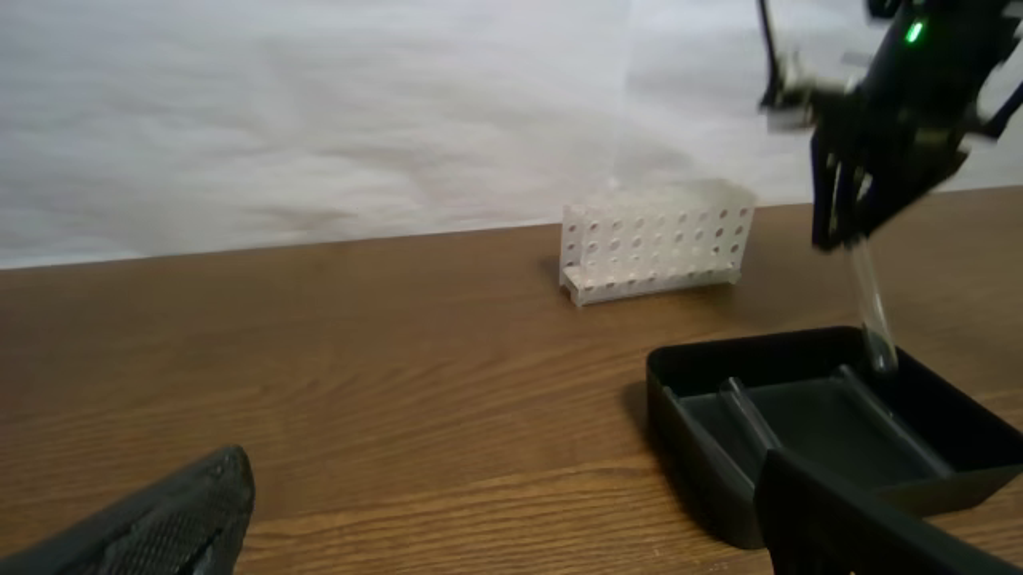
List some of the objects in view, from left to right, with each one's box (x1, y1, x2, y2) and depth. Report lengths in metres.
1. white test tube rack: [559, 180, 756, 307], 0.477 m
2. black plastic tray: [647, 327, 1023, 548], 0.385 m

